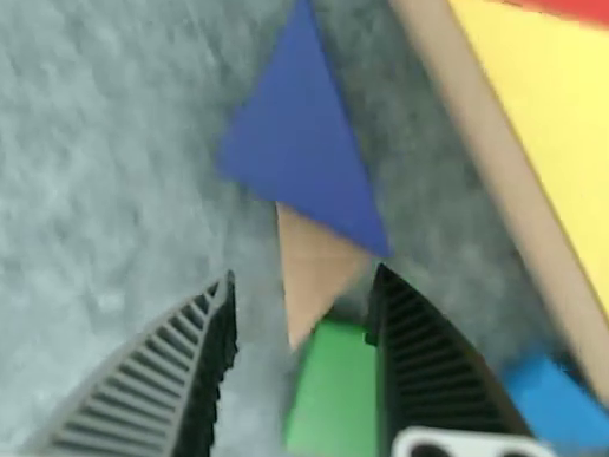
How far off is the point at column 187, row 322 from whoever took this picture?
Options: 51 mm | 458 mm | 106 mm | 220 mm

106 mm

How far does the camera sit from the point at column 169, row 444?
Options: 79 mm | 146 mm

79 mm

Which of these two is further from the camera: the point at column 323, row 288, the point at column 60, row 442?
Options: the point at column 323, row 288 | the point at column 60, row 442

the point at column 323, row 288

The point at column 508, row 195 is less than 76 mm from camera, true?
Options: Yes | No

No

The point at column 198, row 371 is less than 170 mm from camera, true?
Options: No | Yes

Yes

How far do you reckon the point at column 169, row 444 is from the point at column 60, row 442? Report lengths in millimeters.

16 mm

